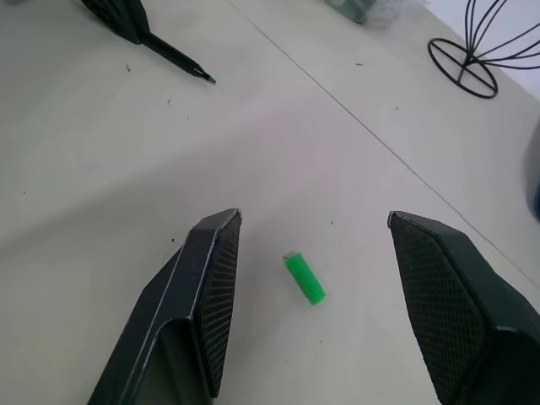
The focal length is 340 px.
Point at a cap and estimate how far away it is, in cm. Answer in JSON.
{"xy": [305, 280], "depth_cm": 21.5}
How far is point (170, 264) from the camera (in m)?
0.070
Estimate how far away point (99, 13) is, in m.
0.266
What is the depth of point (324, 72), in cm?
36.5
